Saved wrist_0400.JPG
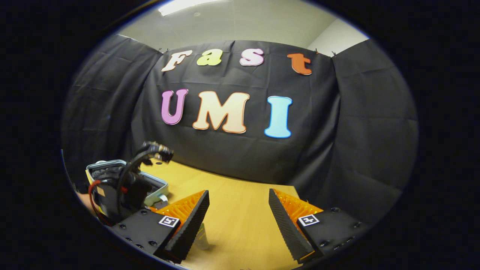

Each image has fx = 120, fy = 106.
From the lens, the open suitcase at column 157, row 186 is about 41.2 cm away.
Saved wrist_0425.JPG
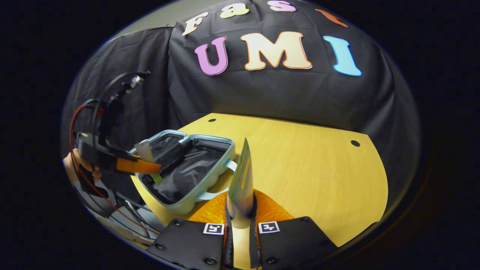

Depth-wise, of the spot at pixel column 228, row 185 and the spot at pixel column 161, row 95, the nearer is the spot at pixel column 228, row 185.
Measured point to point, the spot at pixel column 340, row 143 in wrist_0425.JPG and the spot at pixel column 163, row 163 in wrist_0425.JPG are 77.3 cm apart.
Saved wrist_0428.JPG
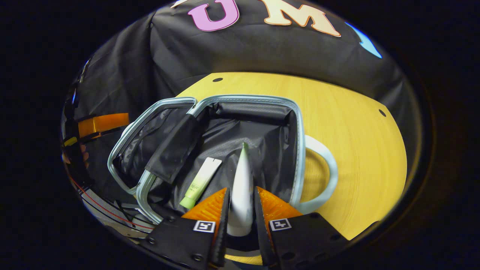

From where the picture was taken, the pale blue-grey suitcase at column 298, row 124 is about 19.6 cm away.
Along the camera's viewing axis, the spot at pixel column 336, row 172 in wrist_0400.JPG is 60.2 cm out.
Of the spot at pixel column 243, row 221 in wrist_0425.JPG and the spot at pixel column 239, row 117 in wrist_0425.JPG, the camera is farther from the spot at pixel column 239, row 117 in wrist_0425.JPG.
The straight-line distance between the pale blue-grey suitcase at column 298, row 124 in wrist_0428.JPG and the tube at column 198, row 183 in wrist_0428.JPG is 22.3 cm.
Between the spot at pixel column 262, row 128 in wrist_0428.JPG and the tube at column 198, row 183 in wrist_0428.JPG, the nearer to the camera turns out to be the tube at column 198, row 183 in wrist_0428.JPG.
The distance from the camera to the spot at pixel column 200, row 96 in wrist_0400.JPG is 79.2 cm.
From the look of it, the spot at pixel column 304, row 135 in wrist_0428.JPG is 17.6 cm from the camera.
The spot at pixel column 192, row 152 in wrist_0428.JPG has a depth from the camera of 26.0 cm.
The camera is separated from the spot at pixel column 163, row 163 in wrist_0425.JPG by 36.7 cm.
